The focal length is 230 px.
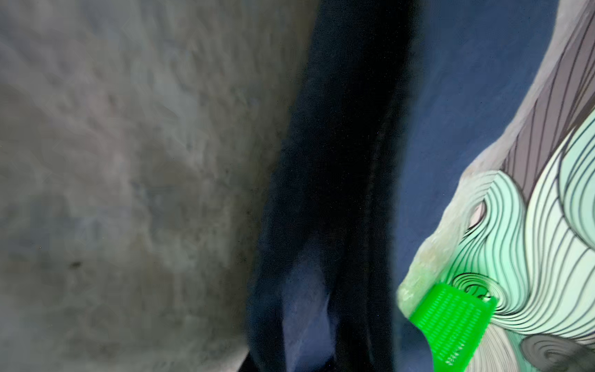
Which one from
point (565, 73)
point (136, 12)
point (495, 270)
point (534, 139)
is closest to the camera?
point (136, 12)

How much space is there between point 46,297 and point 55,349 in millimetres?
13

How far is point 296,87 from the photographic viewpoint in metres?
0.055

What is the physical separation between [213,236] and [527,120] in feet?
1.542

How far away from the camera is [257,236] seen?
0.067 meters

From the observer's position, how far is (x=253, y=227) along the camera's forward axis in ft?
0.213

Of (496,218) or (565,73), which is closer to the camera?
(565,73)

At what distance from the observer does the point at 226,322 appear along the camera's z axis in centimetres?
7.4

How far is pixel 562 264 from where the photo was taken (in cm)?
37.1

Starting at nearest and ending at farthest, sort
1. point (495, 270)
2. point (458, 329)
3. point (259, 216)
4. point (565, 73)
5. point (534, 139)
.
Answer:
point (259, 216)
point (565, 73)
point (534, 139)
point (458, 329)
point (495, 270)

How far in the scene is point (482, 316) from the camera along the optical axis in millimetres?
409

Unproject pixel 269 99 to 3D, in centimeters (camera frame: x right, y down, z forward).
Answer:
(-0.6, -1.8, 5.2)

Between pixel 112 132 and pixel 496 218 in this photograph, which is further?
pixel 496 218

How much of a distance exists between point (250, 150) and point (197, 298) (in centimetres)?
4.0

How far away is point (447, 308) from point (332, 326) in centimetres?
45.9

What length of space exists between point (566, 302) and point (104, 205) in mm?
635

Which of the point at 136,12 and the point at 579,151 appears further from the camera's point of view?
the point at 579,151

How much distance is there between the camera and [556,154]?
0.332 m

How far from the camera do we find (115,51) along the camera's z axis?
1.35 inches

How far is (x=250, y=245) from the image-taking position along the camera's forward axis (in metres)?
0.067

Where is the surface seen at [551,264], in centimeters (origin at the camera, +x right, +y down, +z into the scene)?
(43.6, 12.7, 38.5)

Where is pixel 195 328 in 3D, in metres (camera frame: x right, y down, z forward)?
(-0.029, 0.038, 0.066)
